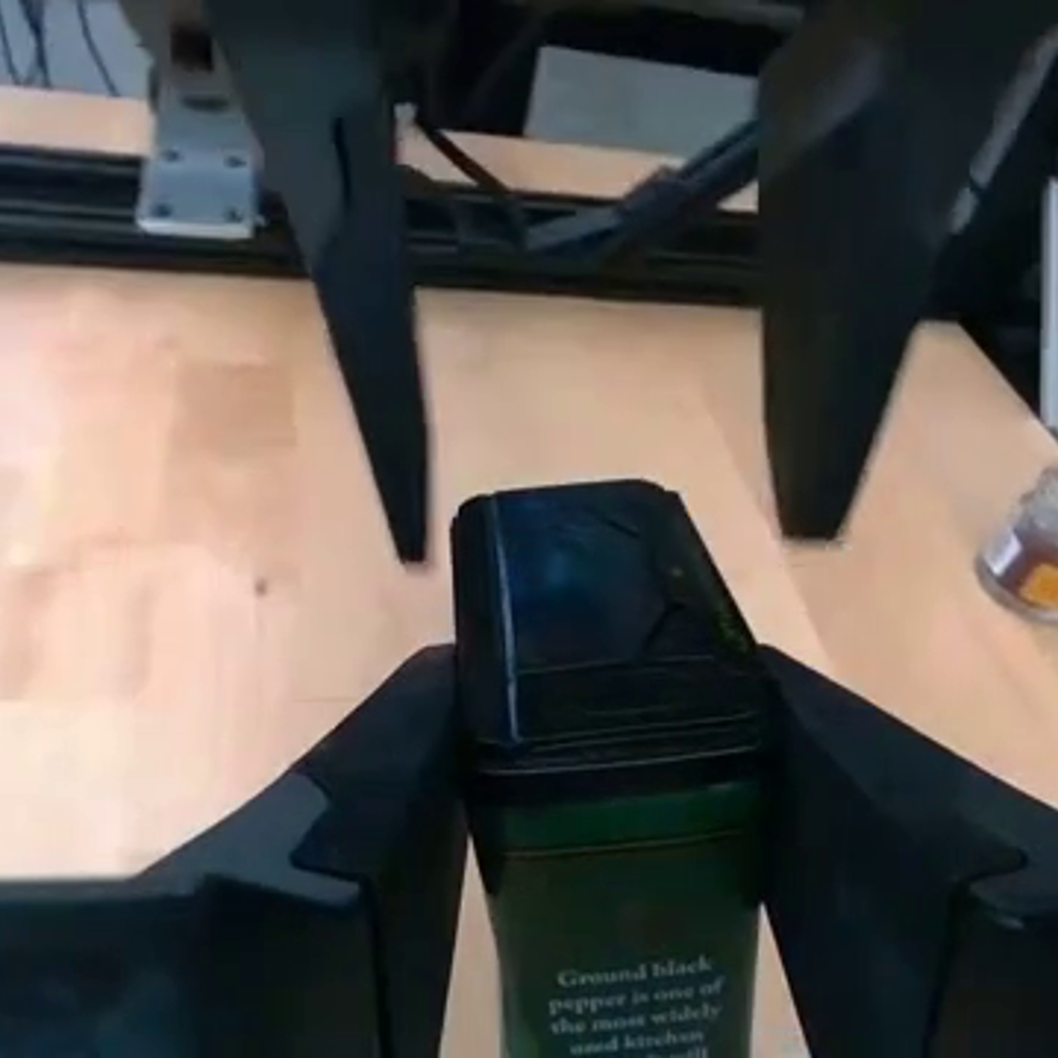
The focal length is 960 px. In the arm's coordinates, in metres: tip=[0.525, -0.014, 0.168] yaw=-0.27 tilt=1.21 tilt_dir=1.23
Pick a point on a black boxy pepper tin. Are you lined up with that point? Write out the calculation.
Black boxy pepper tin: at (595, 636)
Where the gripper would land if lowered vertically: (595, 704)
Offset right in the image ≈ -0.003 m
Offset up in the image ≈ -0.003 m
Image right, in the arm's axes = (cos(yaw), sin(yaw)) = (cos(-0.27), sin(-0.27)) = (0.964, -0.267)
Image up, in the arm's axes = (-sin(yaw), cos(yaw)) = (0.267, 0.964)
Move = offset right × image right + offset up × image up = -0.003 × (0.964, -0.267) + (-0.003) × (0.267, 0.964) = (-0.004, -0.002) m
Goal = tip + move = (0.525, -0.014) + (-0.004, -0.002) = (0.521, -0.016) m
Length of the move = √((-0.004)² + (-0.002)²) = 0.004 m
Lined up (within 0.02 m)? 0.004 < 0.02, so yes
